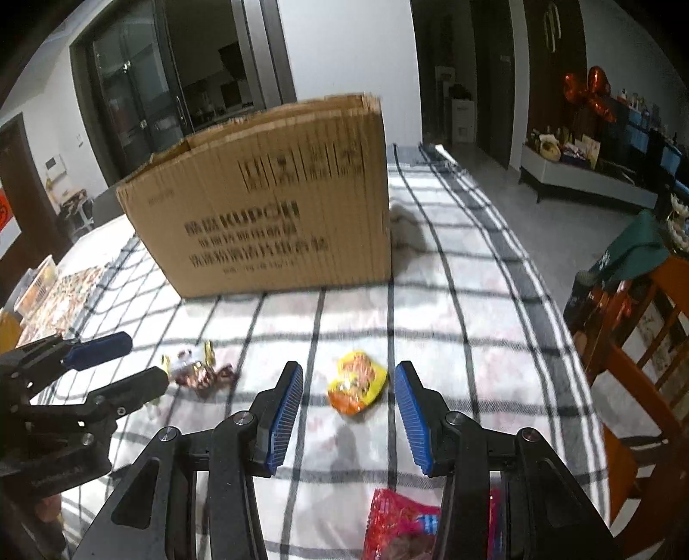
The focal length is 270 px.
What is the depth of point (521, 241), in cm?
135.0
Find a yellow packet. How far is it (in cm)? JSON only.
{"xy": [355, 381], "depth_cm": 16.3}
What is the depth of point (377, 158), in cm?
15.1
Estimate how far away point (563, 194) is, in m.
1.606
